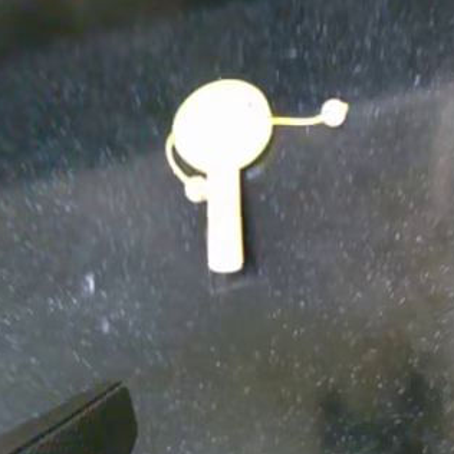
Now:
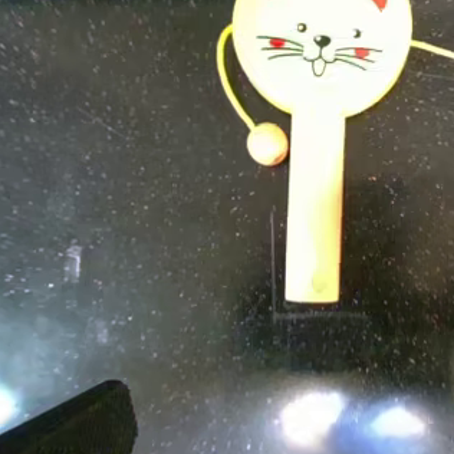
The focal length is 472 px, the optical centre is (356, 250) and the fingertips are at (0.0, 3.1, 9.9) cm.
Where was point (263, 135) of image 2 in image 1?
[193, 184]
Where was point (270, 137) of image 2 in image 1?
[197, 185]
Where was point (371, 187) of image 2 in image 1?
[261, 205]
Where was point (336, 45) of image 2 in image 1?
[227, 129]
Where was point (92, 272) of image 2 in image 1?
[100, 288]
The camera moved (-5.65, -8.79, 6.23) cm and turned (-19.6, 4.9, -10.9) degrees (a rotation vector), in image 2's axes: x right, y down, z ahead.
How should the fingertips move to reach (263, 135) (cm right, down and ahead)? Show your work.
In image 1: (193, 184)
Lens distortion: small
With the camera's turn undone = (193, 184) rotated by (19.6, -4.9, 10.9) degrees = (156, -43)
Disparity in y = -43 - 135 = -178 px
Pixels from centre = -43 - 250 = -293 px
Depth = (focal length * move down - pixels from centre * move ahead) / disparity = (472 * (-8.79) - (-293) * 6.23) / (-178) = (-4148.88 - (-1825.39)) / (-178) = -2323.49 / (-178) = 13.1 cm
Right of the camera = (x - centre x) * depth / focal length = (263 - 356) * 13.1 / 472 = -2.6 cm
Down from the camera = (y - centre y) * depth / focal length = (135 - 250) * 13.1 / 472 = -3.2 cm
Offset = (right, down, depth) - fingertips = (-2.6, -3.2, 13.1) - (0.0, 3.1, 9.9) = (-2.6, -6.3, 3.2) cm
Between the fingers? no
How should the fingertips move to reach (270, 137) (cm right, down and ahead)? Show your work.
In image 1: (197, 185)
Lens distortion: small
With the camera's turn undone = (197, 185) rotated by (19.6, -4.9, 10.9) degrees = (161, -40)
Disparity in y = -40 - 137 = -177 px
Pixels from centre = -40 - 250 = -290 px
Depth = (focal length * move down - pixels from centre * move ahead) / disparity = (472 * (-8.79) - (-290) * 6.23) / (-177) = (-4148.88 - (-1806.7)) / (-177) = -2342.18 / (-177) = 13.2 cm
Right of the camera = (x - centre x) * depth / focal length = (270 - 356) * 13.2 / 472 = -2.4 cm
Down from the camera = (y - centre y) * depth / focal length = (137 - 250) * 13.2 / 472 = -3.2 cm
Offset = (right, down, depth) - fingertips = (-2.4, -3.2, 13.2) - (0.0, 3.1, 9.9) = (-2.4, -6.3, 3.3) cm
Between the fingers? no
